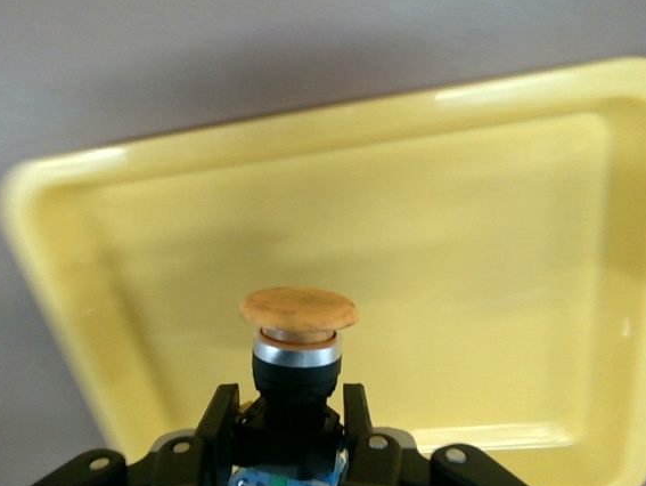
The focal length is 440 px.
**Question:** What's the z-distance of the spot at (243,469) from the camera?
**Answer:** About 13.8 cm from the camera.

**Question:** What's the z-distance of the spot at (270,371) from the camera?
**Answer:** About 13.7 cm from the camera.

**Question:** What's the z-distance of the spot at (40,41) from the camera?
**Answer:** About 22.2 cm from the camera.

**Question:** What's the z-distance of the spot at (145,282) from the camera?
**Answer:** About 27.5 cm from the camera.

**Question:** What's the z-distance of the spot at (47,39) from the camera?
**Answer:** About 22.1 cm from the camera.

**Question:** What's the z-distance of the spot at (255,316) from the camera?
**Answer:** About 14.3 cm from the camera.

